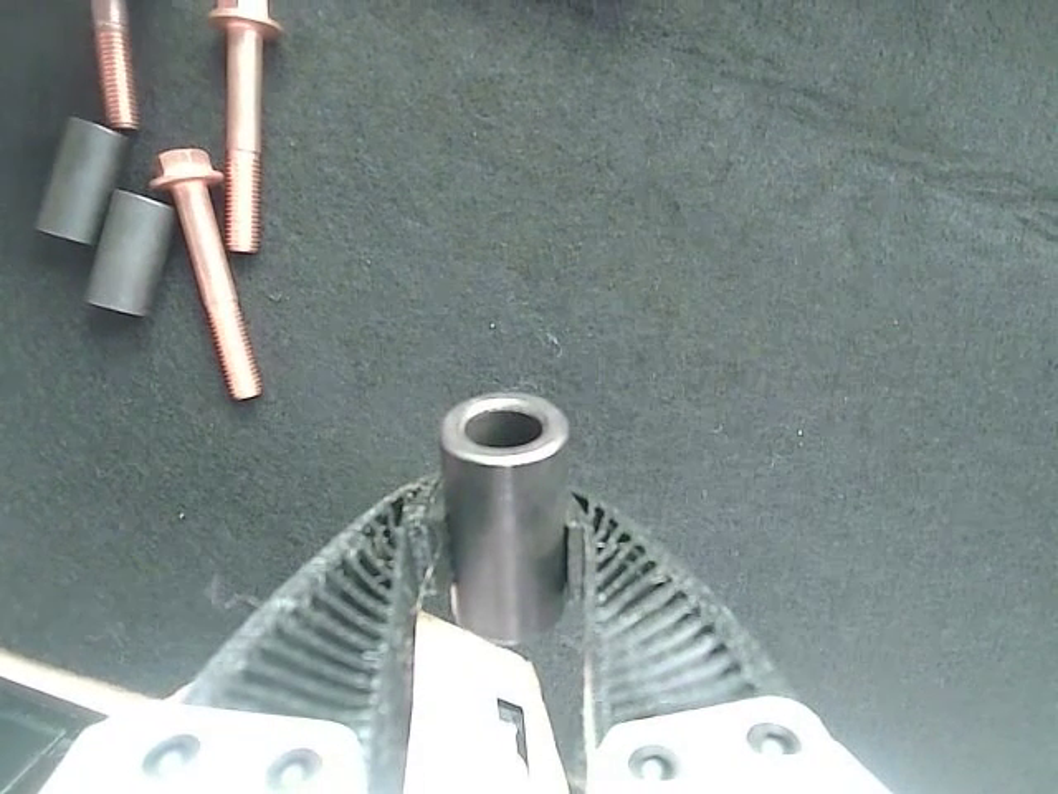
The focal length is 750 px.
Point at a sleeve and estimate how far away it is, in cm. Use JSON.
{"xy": [501, 498], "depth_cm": 11.1}
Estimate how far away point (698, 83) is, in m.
0.263
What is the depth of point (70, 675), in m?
0.241
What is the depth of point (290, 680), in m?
0.086
